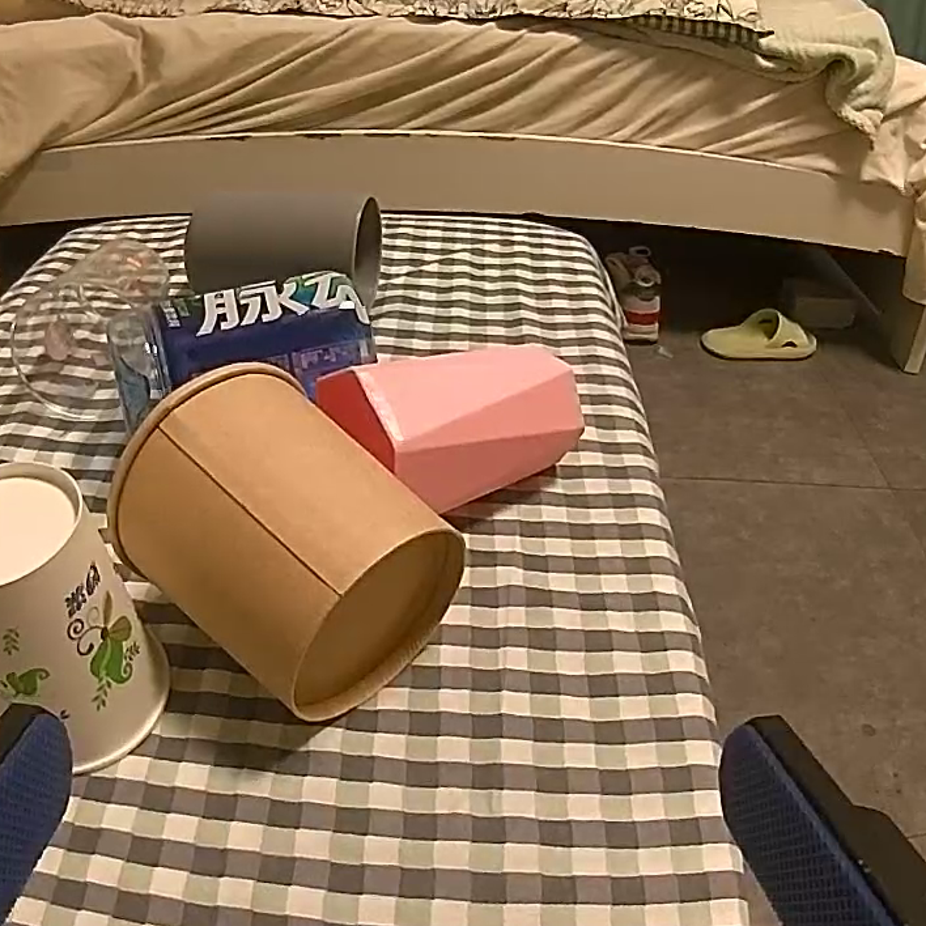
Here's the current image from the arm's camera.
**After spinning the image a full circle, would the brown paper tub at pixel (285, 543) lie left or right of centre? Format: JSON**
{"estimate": "left"}

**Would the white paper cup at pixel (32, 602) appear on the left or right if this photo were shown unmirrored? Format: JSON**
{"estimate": "left"}

